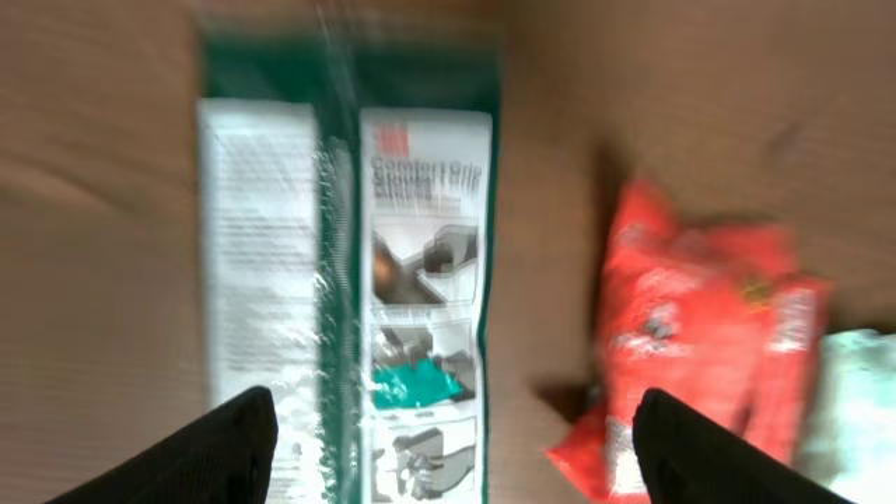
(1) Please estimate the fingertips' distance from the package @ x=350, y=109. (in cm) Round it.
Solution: 15
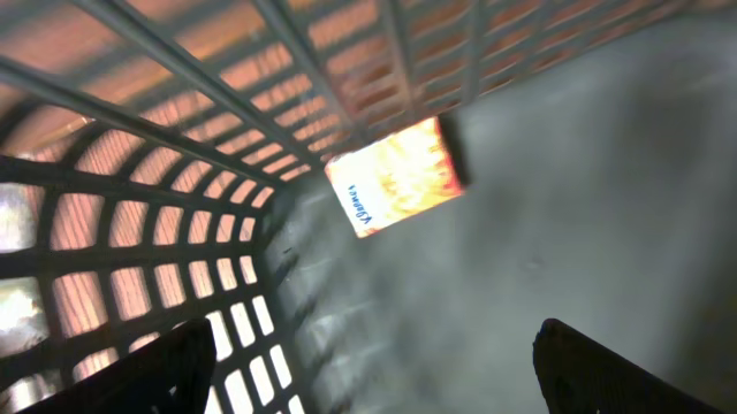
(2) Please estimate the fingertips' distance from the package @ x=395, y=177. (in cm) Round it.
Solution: 14
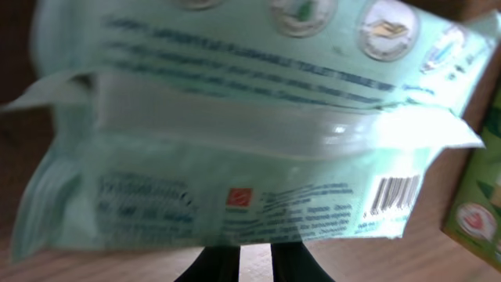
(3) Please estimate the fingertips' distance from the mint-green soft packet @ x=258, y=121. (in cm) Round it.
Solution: 5
